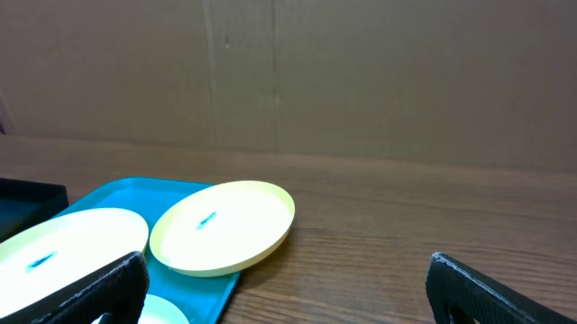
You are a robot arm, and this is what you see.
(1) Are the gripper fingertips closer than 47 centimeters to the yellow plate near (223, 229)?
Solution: Yes.
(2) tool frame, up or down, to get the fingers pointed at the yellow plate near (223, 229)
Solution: Down.
